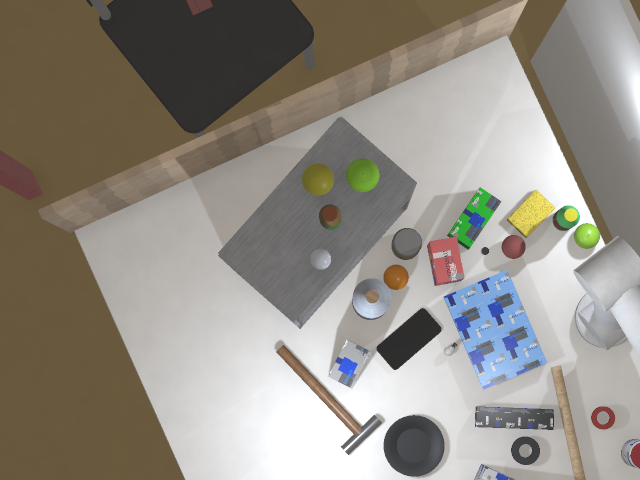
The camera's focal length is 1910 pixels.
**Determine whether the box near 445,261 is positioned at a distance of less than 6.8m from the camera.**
Yes

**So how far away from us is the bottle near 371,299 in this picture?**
4.24m

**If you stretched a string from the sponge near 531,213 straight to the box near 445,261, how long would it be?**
0.27m

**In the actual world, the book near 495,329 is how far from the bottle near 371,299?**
0.41m

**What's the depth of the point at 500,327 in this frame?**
4.51m

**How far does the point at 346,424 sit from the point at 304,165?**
0.82m

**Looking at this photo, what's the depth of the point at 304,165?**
3.95m

